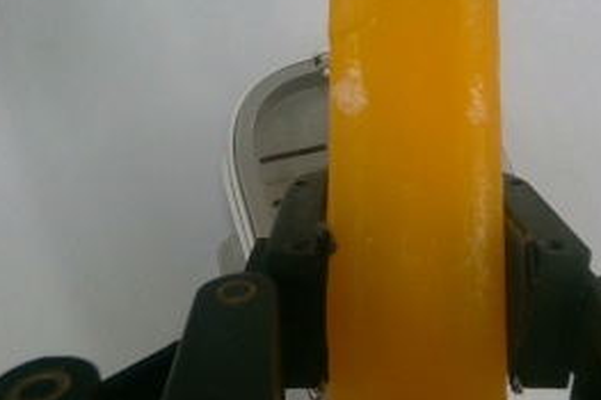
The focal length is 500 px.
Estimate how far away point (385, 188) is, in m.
0.083
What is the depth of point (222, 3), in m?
0.230
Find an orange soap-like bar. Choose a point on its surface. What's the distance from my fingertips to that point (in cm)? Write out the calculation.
Where the fingertips would meet: pixel (401, 220), depth ≈ 11.2 cm
Orange soap-like bar: pixel (414, 202), depth ≈ 8.2 cm
Ahead = object depth - fingertip depth = 8.2 - 11.2 = -3.0 cm
Right of the fingertips ≈ 0.0 cm
Down from the fingertips ≈ -0.5 cm
Distance = √(ahead² + right² + down²) = √((-3.0)² + 0.0² + (-0.5)²) = 3.0 cm
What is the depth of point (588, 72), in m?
0.233
